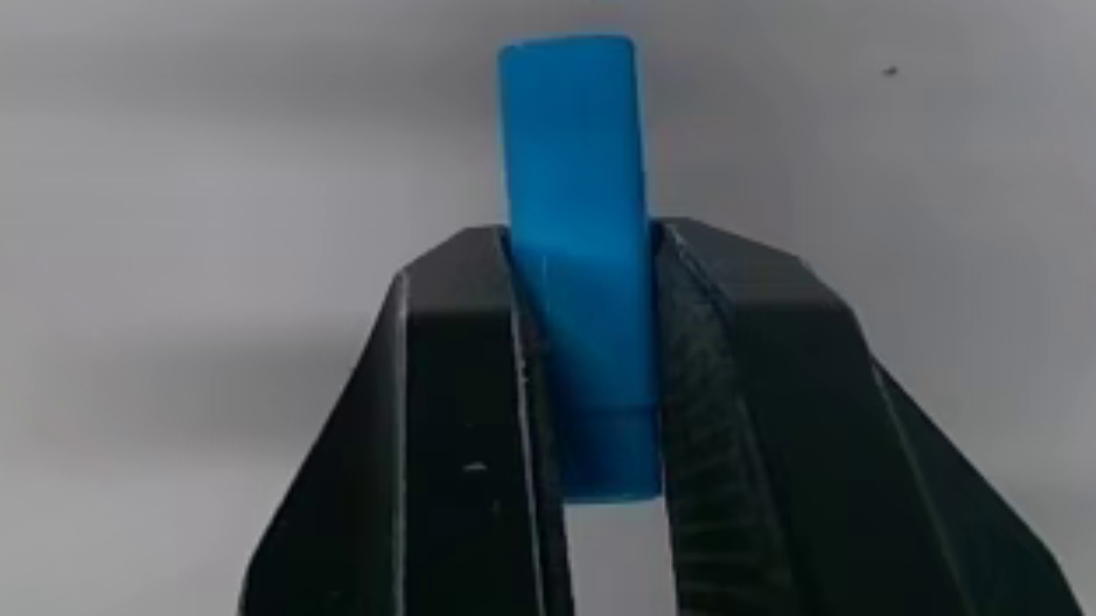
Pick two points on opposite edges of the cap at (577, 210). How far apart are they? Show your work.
True size ~ 3.3 cm
Opposite edges: (564, 36), (601, 500)
Apparent size = sqrt((601 - 564)**2 + (500 - 36)**2) = 465 px
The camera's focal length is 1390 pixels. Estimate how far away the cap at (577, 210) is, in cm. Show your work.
Distance from the camera = focal length * true size / apparent size = 1390 * 3.3 / 465 = 9.9 cm
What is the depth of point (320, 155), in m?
0.182
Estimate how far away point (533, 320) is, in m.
0.094
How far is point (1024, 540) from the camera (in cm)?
6.7
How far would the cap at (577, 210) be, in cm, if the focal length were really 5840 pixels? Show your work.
Distance from the camera = focal length * true size / apparent size = 5840 * 3.3 / 465 = 41.4 cm
